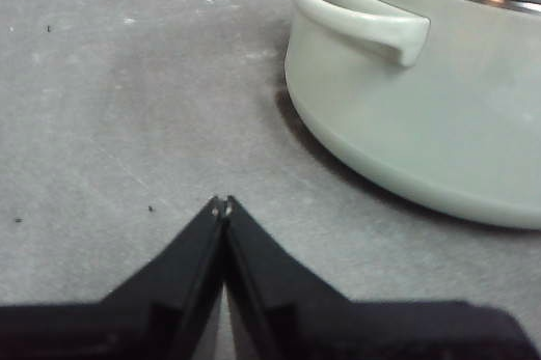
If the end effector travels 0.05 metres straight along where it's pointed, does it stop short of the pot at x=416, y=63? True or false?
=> true
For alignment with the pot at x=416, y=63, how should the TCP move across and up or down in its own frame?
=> 0.09 metres right / 0.02 metres up
